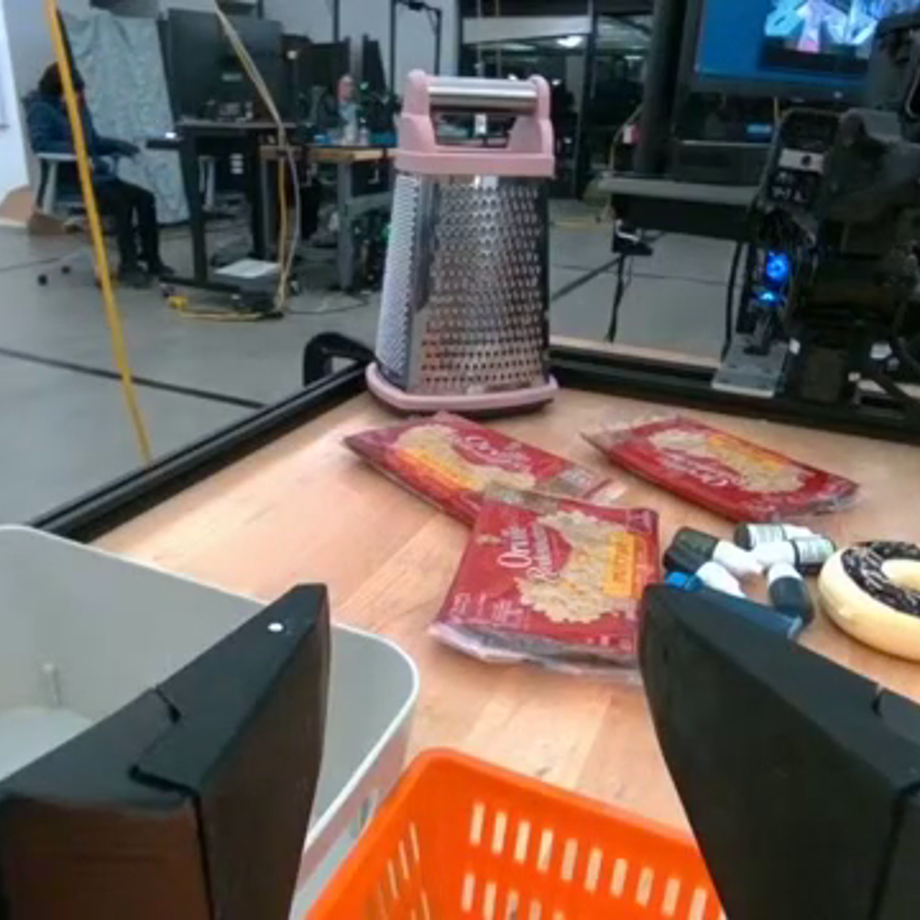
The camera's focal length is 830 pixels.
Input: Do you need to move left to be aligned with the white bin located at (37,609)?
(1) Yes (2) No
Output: (1) Yes
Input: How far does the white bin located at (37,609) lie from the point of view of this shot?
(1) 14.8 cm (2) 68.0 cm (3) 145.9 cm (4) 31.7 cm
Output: (4) 31.7 cm
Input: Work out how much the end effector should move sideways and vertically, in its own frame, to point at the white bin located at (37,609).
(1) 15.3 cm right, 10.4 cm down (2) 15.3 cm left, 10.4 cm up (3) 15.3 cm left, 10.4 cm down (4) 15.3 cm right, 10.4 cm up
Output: (3) 15.3 cm left, 10.4 cm down
